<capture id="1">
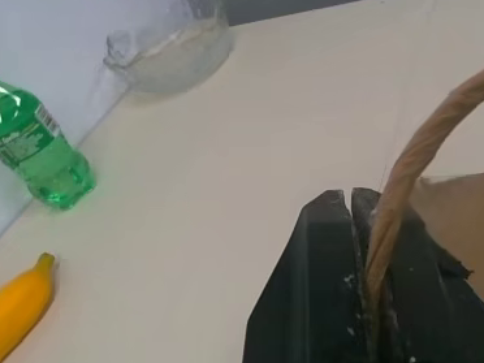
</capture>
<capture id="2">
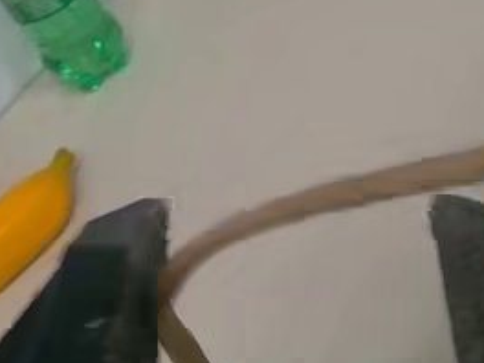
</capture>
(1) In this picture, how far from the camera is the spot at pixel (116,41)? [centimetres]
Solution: around 52.9 centimetres
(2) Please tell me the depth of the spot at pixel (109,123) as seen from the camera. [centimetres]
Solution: around 49.7 centimetres
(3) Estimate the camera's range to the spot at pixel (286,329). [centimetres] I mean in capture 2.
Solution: around 32.1 centimetres
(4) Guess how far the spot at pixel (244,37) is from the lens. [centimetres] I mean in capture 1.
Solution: around 69.0 centimetres
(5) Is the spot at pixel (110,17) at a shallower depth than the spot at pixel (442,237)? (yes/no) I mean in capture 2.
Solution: no
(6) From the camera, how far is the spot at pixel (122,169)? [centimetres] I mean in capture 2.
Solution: around 45.3 centimetres
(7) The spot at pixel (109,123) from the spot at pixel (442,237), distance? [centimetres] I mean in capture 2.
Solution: around 41.3 centimetres
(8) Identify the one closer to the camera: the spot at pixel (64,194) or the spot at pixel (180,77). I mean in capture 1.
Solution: the spot at pixel (64,194)
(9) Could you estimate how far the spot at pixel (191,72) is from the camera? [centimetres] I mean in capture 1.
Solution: around 63.5 centimetres
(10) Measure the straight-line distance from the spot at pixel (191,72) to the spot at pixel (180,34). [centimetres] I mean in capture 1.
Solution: around 8.3 centimetres
